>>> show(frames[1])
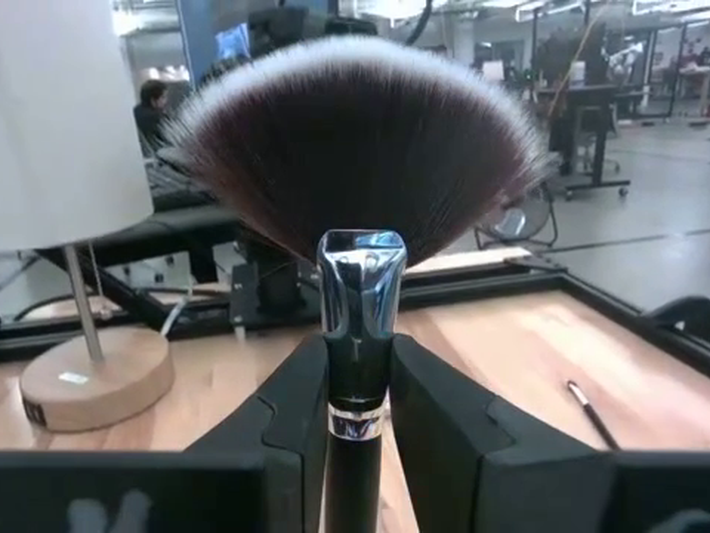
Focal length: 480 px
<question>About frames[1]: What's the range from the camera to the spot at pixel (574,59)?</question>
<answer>Approx. 177.7 inches</answer>
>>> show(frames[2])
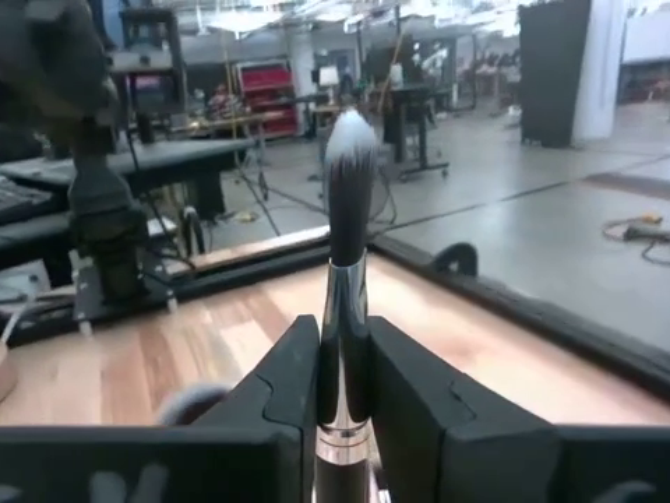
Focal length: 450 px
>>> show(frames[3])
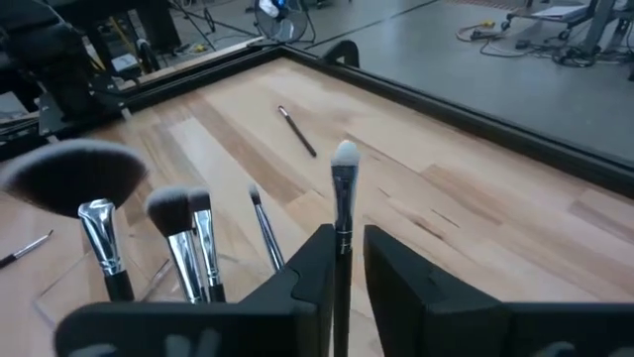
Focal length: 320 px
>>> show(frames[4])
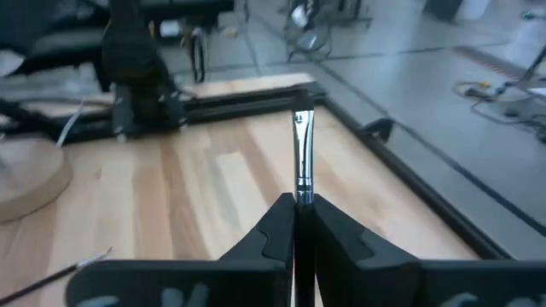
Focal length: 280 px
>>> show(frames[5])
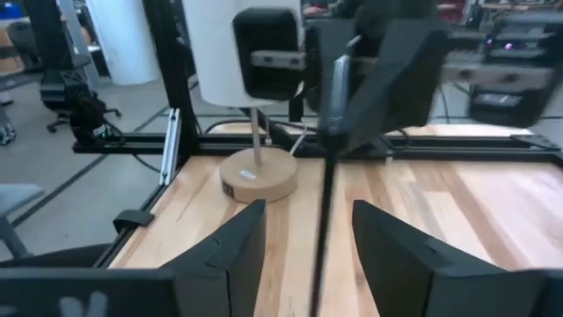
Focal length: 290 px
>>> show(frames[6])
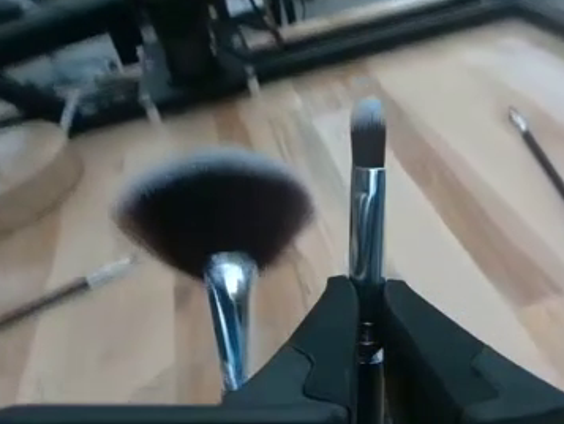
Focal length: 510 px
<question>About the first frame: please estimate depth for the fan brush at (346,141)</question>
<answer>Approx. 4.0 inches</answer>
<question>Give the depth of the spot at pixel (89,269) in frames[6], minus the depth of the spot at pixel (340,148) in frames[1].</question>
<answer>10.2 inches</answer>
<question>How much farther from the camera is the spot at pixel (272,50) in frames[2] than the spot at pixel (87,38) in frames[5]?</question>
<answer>39.6 inches</answer>
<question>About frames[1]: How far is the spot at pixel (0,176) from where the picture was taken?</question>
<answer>Approx. 12.6 inches</answer>
